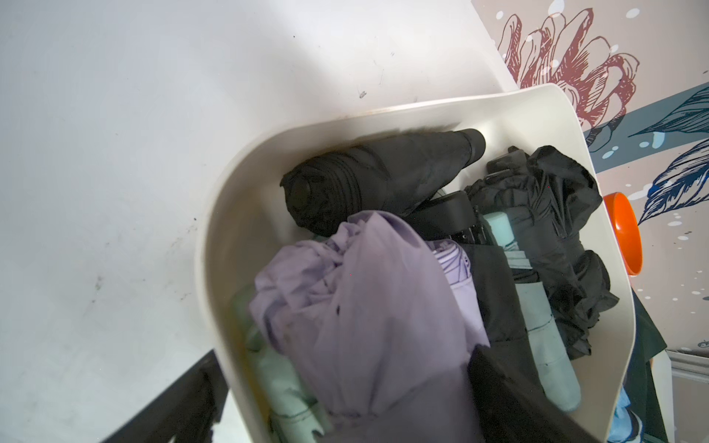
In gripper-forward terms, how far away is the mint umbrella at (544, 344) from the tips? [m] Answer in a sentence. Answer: To be level with the mint umbrella at (544, 344), the gripper must still advance 0.071 meters.
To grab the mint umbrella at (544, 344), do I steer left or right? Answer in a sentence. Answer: Aligning the TCP with the mint umbrella at (544, 344) requires a shift to the right.
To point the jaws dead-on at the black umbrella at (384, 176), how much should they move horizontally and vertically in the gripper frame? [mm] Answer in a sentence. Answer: The sideways and vertical offset from the gripper's axis to the black umbrella at (384, 176) is 17 millimeters to the right and 48 millimeters up.
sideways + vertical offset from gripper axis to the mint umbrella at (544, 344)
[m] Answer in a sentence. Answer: Aligning the claw with the mint umbrella at (544, 344) in the gripper's frame takes 0.154 meters to the right and 0.087 meters down.
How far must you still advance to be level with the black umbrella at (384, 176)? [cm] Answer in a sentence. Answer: The black umbrella at (384, 176) lies ahead of the gripper tips, along the gripper axis, by 6.0 centimeters.
